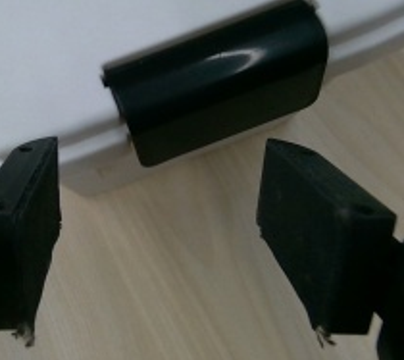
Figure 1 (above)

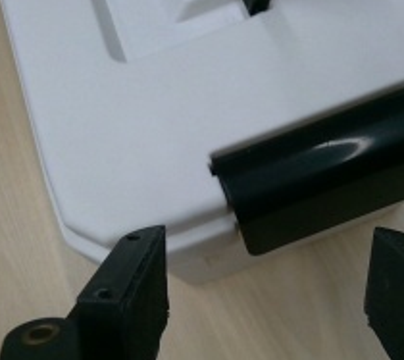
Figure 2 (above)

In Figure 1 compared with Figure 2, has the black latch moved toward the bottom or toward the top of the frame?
toward the top
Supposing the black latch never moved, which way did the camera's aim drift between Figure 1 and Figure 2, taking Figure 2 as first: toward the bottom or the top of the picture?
the bottom
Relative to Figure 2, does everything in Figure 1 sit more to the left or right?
left
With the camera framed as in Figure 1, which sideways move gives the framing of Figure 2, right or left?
left
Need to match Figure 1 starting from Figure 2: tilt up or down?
down
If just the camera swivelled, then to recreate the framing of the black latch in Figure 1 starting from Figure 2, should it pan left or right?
right
